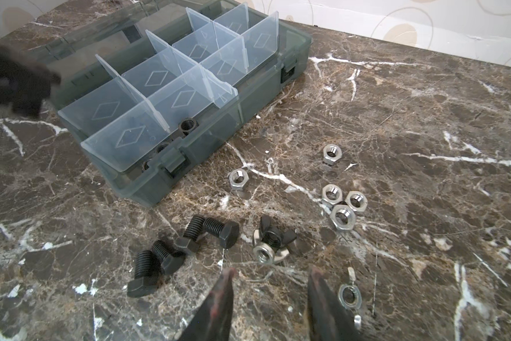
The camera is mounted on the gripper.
Is pulling the cells at pixel 160,78 to the right in the photo a way to move it away from the black wing nut at pixel 274,231?
no
Counting pixel rows from the top of the image, which of the black wing nut at pixel 274,231 or the cells at pixel 160,78 has the lower row index?
the cells
Would a robot be mistaken if it reported that the cells at pixel 160,78 appears left of the black wing nut at pixel 274,231 in the camera image?
no
